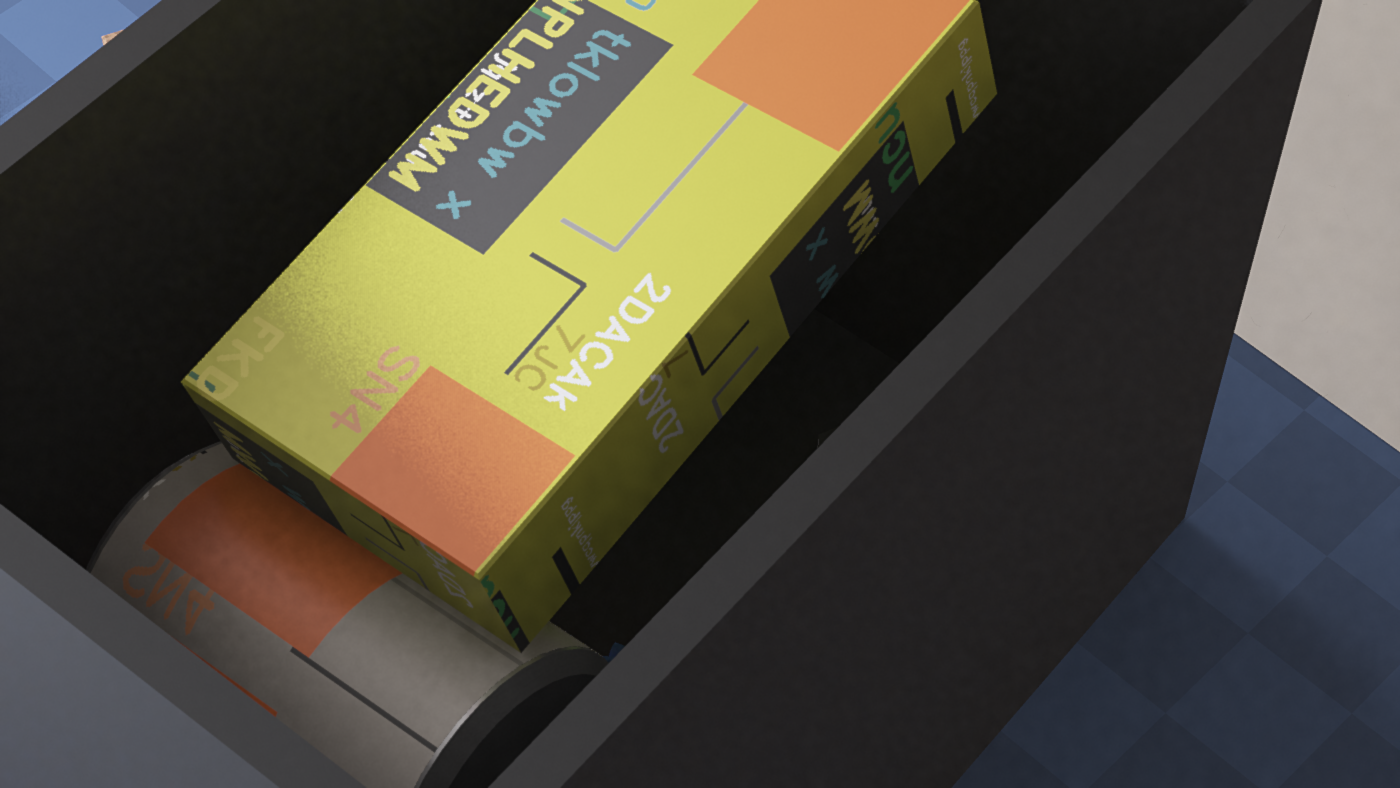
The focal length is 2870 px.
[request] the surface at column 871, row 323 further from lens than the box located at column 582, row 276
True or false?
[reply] True
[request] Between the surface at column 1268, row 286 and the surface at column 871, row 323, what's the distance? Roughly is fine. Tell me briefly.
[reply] 88 cm
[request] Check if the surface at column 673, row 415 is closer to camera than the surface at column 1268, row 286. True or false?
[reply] True
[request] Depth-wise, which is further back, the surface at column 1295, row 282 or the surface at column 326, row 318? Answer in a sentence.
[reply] My answer is the surface at column 1295, row 282.
